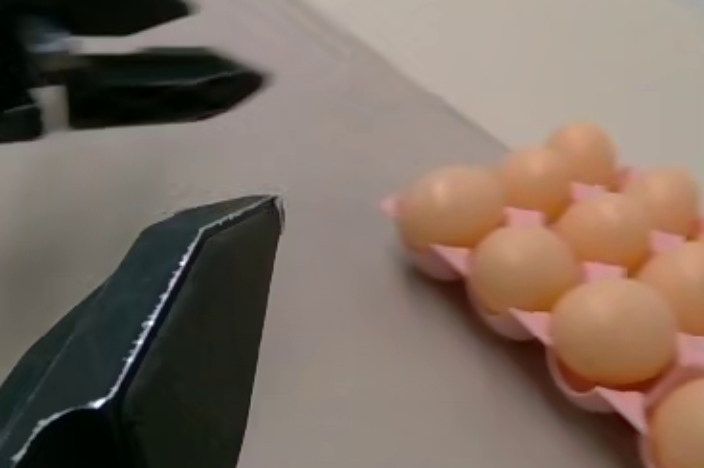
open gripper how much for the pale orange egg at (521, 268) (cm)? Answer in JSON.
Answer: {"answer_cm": 4.4}
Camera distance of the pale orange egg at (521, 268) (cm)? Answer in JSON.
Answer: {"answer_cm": 29.2}
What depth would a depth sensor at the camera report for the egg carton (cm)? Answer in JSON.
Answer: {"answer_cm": 27.9}
